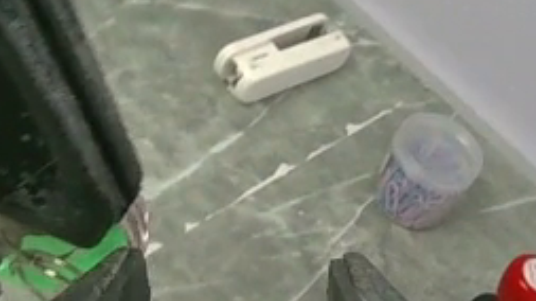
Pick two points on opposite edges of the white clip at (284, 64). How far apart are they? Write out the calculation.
True span ≈ 4.3 cm
Edges: (272, 30), (293, 86)
Span in pixels = √((293 − 272)² + (86 − 30)²) = 60 px
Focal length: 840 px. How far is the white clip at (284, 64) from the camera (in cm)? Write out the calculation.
Depth = focal length × true span ÷ span in pixels = 840 × 4.3 ÷ 60 = 60.2 cm
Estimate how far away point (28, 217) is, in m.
0.15
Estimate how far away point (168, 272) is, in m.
0.49
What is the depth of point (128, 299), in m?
0.13
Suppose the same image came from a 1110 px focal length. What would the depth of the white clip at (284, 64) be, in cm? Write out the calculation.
Depth = focal length × true span ÷ span in pixels = 1110 × 4.3 ÷ 60 = 79.5 cm
